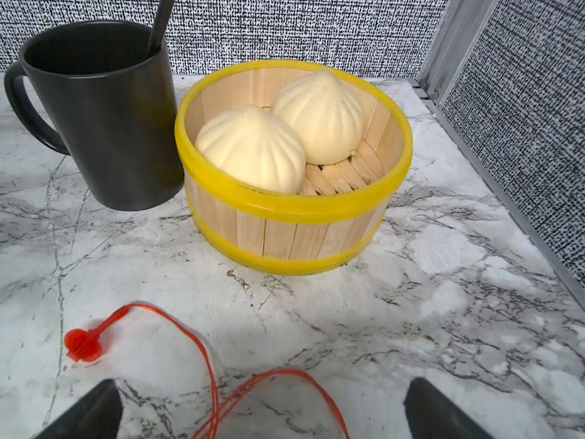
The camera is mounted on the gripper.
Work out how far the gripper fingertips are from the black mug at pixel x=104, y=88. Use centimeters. 16.6 cm
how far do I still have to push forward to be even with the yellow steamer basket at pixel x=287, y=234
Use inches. 3.4 in
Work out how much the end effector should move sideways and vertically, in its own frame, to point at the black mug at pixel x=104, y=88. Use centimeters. left 8.9 cm; up 8.5 cm
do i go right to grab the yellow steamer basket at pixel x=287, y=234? yes
